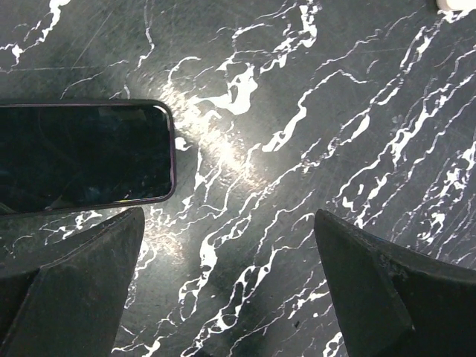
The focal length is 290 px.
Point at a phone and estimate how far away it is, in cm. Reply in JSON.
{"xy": [73, 155], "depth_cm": 19.3}
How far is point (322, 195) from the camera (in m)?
0.28
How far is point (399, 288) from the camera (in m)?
0.08
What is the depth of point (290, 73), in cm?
24.1
